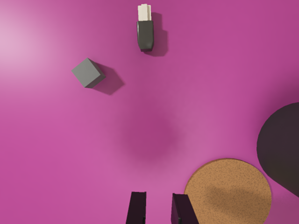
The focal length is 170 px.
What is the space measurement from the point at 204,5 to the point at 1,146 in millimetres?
254

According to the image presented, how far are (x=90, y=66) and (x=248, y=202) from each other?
21.0cm

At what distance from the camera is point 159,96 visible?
0.566 ft

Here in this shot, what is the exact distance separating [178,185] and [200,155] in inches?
1.61

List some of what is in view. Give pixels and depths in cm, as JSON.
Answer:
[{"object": "cube", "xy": [88, 73], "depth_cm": 15.2}, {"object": "coaster", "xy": [229, 193], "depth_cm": 17.7}, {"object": "plug", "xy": [145, 28], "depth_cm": 15.3}]

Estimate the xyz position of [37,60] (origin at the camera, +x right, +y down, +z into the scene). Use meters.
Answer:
(-0.114, -0.052, 0.170)

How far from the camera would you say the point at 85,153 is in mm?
179

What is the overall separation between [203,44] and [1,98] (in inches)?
8.42

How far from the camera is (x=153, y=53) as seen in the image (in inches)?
6.64

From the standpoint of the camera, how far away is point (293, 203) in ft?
0.594

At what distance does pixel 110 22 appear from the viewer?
166 millimetres

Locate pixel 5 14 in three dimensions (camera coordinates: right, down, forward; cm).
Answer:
(-14.4, -9.7, 16.7)

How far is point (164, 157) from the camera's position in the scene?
7.01 inches

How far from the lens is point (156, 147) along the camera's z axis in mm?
177

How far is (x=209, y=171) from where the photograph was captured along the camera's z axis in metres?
0.175
